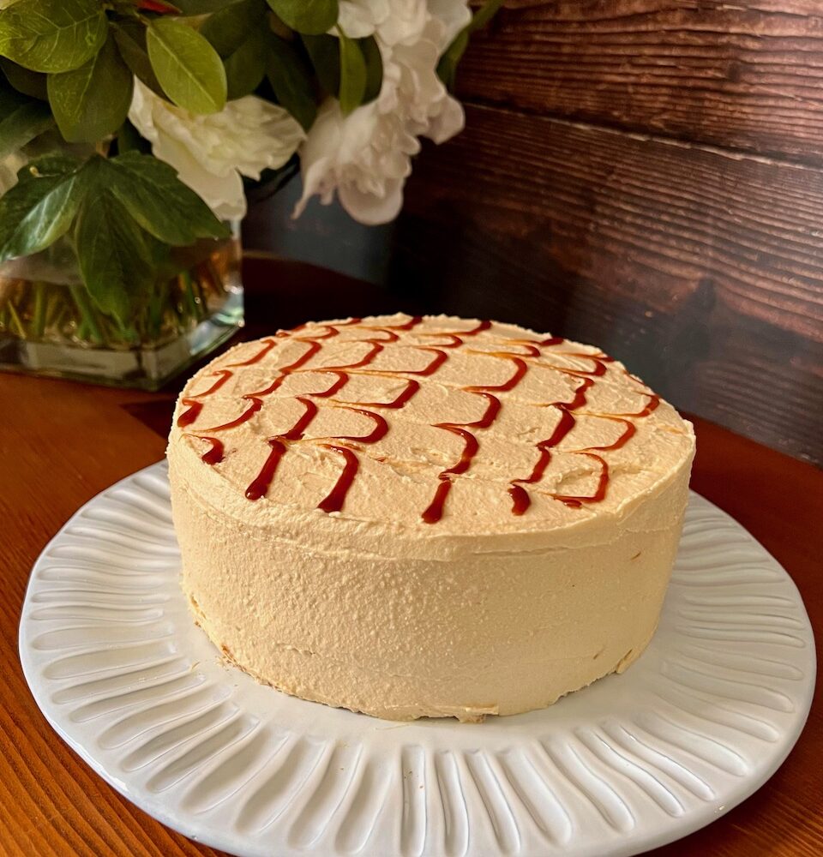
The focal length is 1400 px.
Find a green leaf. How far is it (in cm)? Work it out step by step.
Position in the image: (112, 255)
Opposite edges: (97, 194), (126, 324)
Size in pixels = sqrt((126 - 97)^2 + (324 - 194)^2) = 133 px
Real size: about 6.8 cm
Distance = focal length * real size / size in pixels = 1400 * 6.8 / 133 = 71.6 cm
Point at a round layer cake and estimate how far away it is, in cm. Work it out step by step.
Position in the image: (425, 512)
Opposite edges: (172, 499), (678, 529)
Size in pixels = sqrt((678 - 172)^2 + (529 - 499)^2) = 507 px
Real size: about 20.9 cm
Distance = focal length * real size / size in pixels = 1400 * 20.9 / 507 = 57.7 cm
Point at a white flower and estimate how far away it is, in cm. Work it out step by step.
Position in the image: (218, 145)
Opposite edges: (129, 117), (288, 158)
Size in pixels = sqrt((288 - 129)^2 + (158 - 117)^2) = 164 px
Real size: about 8.8 cm
Distance = focal length * real size / size in pixels = 1400 * 8.8 / 164 = 75.1 cm
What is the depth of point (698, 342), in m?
0.809
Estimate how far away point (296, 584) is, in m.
0.563
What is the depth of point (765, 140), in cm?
74.4
